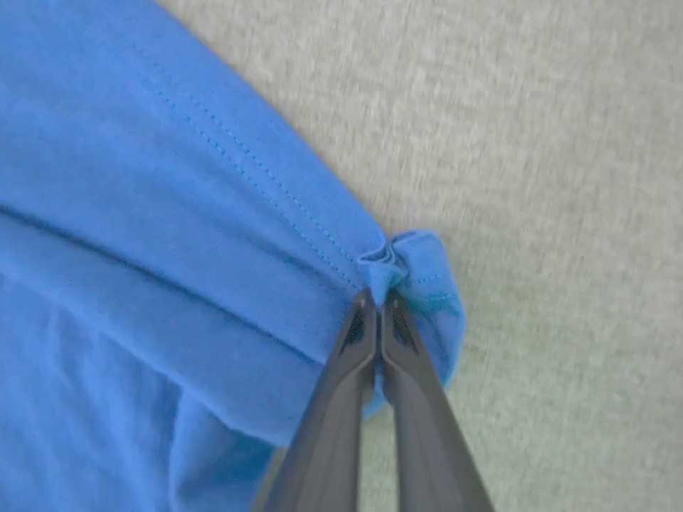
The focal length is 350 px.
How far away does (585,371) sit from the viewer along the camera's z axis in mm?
109

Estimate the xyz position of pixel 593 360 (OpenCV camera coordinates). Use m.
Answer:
(0.084, 0.035, 0.108)

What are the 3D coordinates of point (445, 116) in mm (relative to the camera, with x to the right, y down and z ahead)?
(32, -43, 105)

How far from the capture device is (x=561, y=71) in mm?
104

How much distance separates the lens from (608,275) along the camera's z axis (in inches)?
4.19

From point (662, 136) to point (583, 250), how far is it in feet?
0.156

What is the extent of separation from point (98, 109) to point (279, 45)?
54 mm

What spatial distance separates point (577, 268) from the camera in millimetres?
106

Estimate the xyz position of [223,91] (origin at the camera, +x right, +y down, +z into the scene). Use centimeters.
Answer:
(-3.2, -4.5, 10.0)

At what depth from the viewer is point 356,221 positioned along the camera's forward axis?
98 millimetres

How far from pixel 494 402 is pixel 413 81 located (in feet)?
0.345

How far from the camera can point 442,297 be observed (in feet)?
0.305

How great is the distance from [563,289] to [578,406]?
0.041 metres

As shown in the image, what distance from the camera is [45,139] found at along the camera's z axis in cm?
10.5

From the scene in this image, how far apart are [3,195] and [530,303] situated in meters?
0.158

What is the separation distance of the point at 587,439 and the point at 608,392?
1.8cm

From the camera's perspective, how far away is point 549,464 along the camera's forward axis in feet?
0.366

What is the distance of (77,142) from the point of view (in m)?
0.105
